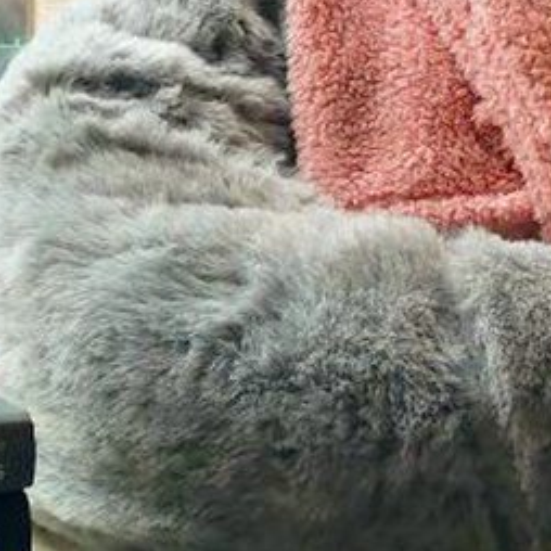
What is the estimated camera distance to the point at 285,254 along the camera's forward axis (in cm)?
105

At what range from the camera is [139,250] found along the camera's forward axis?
3.55 ft

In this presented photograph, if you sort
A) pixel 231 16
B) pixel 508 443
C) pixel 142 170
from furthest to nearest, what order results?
pixel 231 16
pixel 142 170
pixel 508 443

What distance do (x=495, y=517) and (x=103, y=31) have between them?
0.56 meters

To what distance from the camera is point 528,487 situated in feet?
3.20

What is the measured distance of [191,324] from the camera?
3.36 ft

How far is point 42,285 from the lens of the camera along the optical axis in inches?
43.8

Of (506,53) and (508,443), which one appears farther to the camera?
(506,53)

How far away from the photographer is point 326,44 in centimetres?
142

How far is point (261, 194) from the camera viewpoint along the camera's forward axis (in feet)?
4.03

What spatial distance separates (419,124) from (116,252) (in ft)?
1.30

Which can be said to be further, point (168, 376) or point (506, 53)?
point (506, 53)

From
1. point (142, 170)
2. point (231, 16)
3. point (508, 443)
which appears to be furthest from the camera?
point (231, 16)

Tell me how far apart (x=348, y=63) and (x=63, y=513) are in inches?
19.6

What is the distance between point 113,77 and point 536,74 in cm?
35

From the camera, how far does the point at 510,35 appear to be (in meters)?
1.39

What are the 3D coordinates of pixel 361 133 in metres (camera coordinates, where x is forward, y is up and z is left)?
(1.40, 0.12, -0.07)

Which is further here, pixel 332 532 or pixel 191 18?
pixel 191 18

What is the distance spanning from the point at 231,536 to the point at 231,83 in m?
0.46

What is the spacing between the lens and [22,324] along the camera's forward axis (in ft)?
3.68

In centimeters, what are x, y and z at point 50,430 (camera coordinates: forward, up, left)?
(110, -10, 15)

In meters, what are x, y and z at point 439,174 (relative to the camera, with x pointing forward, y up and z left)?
(1.39, 0.08, -0.14)

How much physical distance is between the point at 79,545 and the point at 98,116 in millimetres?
324
